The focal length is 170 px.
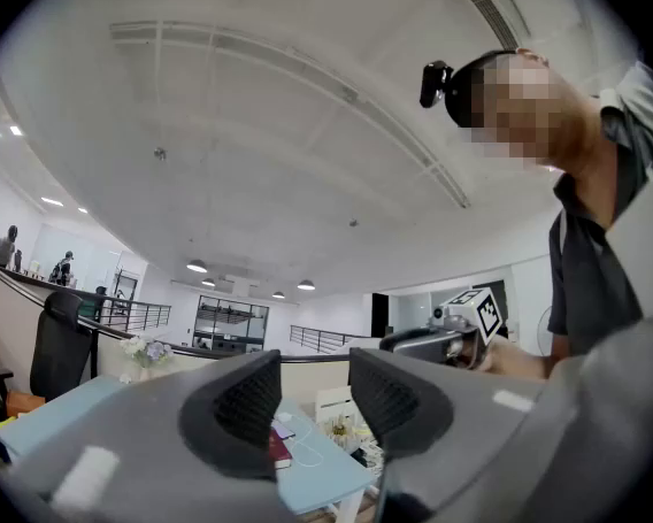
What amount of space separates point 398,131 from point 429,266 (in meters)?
2.541

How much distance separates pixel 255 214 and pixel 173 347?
3280mm

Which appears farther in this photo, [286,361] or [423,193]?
[423,193]

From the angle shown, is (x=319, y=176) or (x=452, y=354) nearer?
(x=452, y=354)

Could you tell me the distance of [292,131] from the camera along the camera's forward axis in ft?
6.644

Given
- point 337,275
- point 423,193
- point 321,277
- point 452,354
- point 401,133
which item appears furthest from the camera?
point 321,277

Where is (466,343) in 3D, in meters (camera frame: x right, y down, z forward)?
(0.204, 0.116, 0.199)

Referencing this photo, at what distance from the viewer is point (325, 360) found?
4.030 ft

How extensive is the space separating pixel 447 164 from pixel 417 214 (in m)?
1.473

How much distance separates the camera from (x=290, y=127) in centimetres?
196.4

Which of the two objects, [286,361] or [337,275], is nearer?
[286,361]

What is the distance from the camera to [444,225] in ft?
10.294

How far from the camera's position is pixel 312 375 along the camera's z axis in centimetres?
111.6

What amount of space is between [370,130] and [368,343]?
3775 millimetres

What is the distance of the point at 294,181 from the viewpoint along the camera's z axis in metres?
2.811

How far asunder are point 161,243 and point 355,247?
5.798 meters

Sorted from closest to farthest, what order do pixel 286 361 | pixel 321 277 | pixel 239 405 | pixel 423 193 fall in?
pixel 239 405 → pixel 286 361 → pixel 423 193 → pixel 321 277

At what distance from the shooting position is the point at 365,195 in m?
3.129

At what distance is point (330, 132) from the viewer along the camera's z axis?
80.68 inches

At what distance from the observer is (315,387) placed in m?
1.098

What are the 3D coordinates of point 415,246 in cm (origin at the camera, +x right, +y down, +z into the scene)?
(196.1, -33.4, 359.0)

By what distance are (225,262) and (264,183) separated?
4010 mm

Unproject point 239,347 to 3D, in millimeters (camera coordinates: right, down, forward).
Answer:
(-3677, 3691, 6377)
